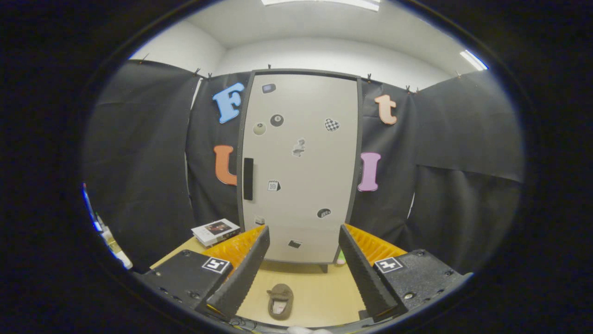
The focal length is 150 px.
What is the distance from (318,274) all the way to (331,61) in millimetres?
1730

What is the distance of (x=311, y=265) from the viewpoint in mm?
642

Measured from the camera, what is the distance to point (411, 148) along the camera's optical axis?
97.2 cm

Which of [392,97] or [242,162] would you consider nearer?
[242,162]

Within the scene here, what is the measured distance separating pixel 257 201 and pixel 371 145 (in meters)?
0.885

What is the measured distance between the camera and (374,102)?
0.946 m

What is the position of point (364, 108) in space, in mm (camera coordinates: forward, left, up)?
(956, -461, 540)

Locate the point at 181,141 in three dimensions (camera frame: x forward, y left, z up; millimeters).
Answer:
(906, 957, 290)

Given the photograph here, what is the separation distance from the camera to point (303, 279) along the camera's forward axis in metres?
0.523

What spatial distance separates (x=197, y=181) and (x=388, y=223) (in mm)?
1586

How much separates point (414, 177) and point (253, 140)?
120.5 cm

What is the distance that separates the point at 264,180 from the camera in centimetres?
46.1

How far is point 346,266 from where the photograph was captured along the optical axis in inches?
24.33

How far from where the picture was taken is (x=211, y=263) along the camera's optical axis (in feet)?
0.203

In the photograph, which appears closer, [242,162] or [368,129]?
[242,162]

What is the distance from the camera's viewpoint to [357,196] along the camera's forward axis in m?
1.037

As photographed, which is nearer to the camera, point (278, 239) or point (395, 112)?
point (278, 239)

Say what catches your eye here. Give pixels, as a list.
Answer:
- pale wooden floor (319, 290)
- ceiling carrying strip lights (472, 59)
- black cloth wall (139, 162)
